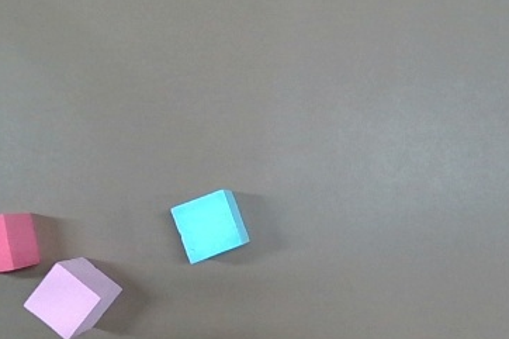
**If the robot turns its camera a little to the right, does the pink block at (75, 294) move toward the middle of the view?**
No.

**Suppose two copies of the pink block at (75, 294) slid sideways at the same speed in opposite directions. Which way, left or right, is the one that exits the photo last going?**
Right.

